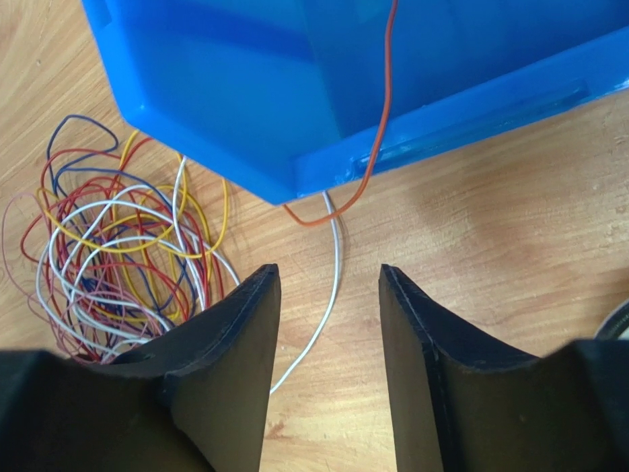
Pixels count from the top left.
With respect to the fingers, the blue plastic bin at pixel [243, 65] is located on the left.
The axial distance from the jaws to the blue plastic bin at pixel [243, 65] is 7 cm.
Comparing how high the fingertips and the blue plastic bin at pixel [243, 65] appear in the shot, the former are lower.
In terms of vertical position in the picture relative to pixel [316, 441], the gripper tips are further up.
